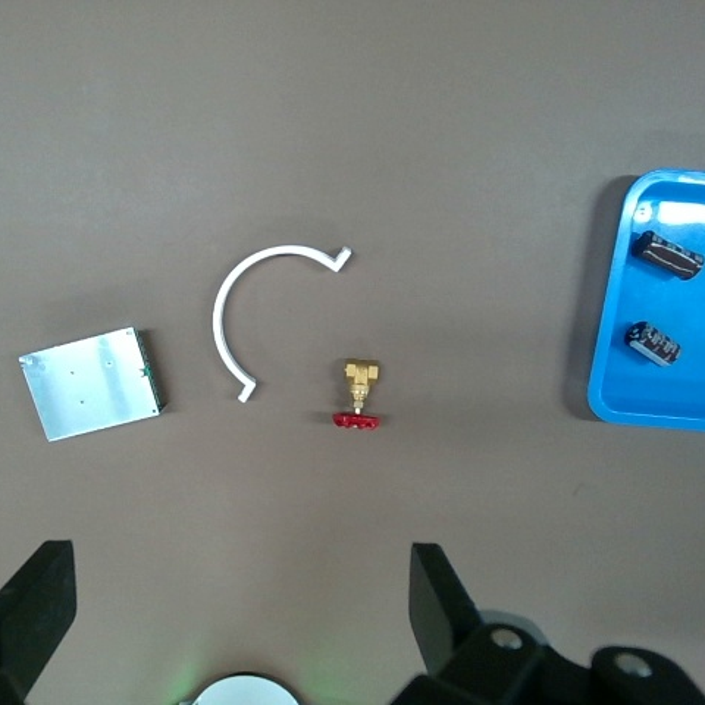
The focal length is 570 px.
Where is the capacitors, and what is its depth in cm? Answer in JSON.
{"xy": [654, 342], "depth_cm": 59.3}
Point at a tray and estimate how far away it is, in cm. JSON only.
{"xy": [683, 410], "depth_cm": 63.0}
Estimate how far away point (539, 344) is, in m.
0.626
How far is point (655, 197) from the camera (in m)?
0.590
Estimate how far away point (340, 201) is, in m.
0.602
